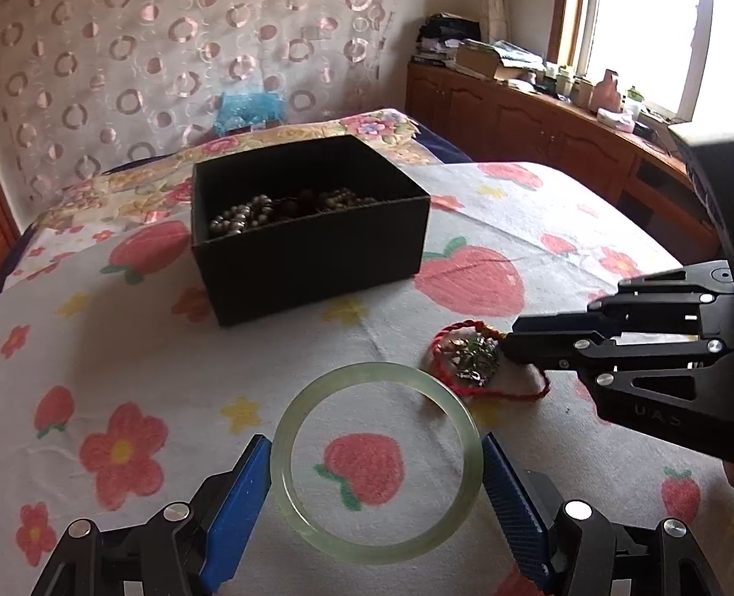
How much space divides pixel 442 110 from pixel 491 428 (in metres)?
2.047

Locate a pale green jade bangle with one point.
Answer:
(374, 464)

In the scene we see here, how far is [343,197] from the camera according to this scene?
26.8 centimetres

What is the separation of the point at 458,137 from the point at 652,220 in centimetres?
111.5

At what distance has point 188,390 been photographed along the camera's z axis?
16.2 centimetres

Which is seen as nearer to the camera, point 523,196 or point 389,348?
point 389,348

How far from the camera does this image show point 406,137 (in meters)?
1.234

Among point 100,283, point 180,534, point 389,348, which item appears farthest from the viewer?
point 100,283

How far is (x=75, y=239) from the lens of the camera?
72.7 cm

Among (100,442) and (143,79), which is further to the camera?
(143,79)

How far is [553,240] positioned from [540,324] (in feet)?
0.461

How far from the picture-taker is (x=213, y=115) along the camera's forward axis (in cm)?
168.3

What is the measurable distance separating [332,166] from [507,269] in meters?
0.158

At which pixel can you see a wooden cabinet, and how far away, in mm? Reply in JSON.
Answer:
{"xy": [543, 122], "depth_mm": 1263}

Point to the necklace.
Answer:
(467, 358)

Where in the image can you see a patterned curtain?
(172, 52)

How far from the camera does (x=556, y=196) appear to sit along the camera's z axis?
350mm

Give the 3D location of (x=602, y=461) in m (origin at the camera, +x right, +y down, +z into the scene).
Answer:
(0.116, 0.076, 0.136)

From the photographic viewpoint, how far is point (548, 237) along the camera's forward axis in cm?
28.1

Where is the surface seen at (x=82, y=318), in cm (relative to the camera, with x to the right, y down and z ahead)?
(-20.0, 0.7, 19.7)

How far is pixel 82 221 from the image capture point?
80.0 centimetres

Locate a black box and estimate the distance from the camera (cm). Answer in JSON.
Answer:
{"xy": [314, 228], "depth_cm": 17.6}

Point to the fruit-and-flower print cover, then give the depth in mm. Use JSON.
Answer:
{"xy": [201, 370], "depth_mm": 171}
